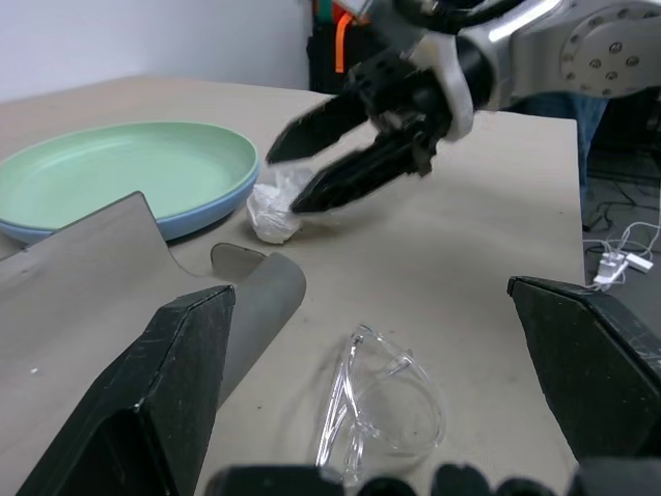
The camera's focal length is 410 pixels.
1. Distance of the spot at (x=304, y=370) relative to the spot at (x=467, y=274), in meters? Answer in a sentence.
The direct distance between the spot at (x=467, y=274) and the spot at (x=304, y=370) works out to 0.114 meters.
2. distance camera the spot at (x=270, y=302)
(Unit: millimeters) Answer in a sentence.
The spot at (x=270, y=302) has a depth from the camera of 188 millimeters.
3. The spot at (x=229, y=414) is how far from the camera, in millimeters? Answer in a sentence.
From where the picture was taken, the spot at (x=229, y=414) is about 160 millimeters away.
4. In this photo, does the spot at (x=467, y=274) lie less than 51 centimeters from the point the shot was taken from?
Yep
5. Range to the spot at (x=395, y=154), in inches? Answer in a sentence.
The estimated depth of the spot at (x=395, y=154) from the camera is 9.0 inches.
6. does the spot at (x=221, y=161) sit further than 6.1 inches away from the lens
Yep
